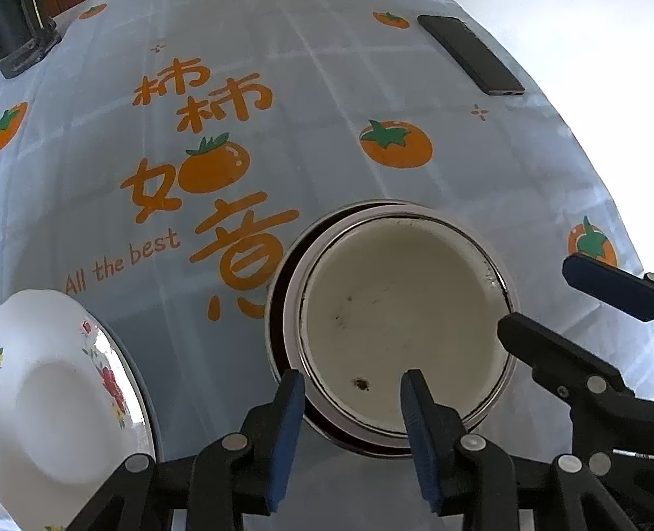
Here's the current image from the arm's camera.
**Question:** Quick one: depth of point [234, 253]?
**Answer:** 21.6 cm

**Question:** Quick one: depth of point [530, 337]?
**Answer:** 10.7 cm

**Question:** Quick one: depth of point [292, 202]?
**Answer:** 23.3 cm

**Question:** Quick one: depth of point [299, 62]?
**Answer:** 28.7 cm

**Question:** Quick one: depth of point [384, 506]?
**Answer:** 17.1 cm

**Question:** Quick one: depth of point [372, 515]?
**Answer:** 16.9 cm

